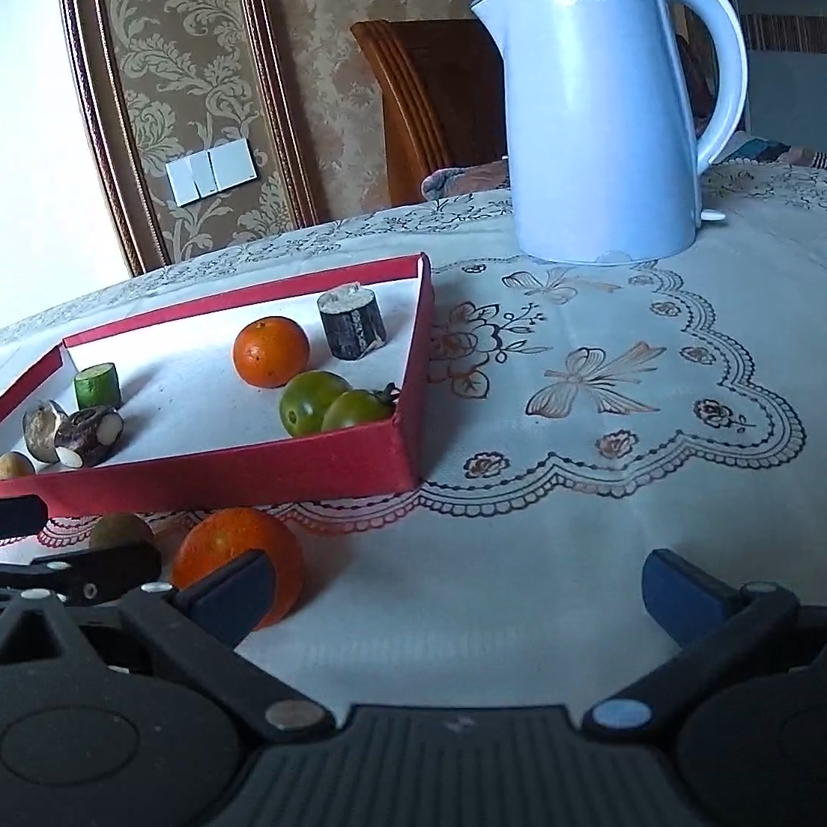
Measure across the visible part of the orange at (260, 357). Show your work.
Real span ≈ 4.3 cm
Edge pixels: (238, 375), (301, 328)
Span in the image = √((301 − 238)² + (375 − 328)²) = 79 px
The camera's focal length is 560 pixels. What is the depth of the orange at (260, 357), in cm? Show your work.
Depth = focal length × real span ÷ span in the image = 560 × 4.3 ÷ 79 = 30.5 cm
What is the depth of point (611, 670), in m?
0.136
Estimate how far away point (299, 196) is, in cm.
108.6
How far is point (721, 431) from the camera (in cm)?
20.8
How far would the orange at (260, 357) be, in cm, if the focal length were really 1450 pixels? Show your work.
Depth = focal length × real span ÷ span in the image = 1450 × 4.3 ÷ 79 = 78.9 cm
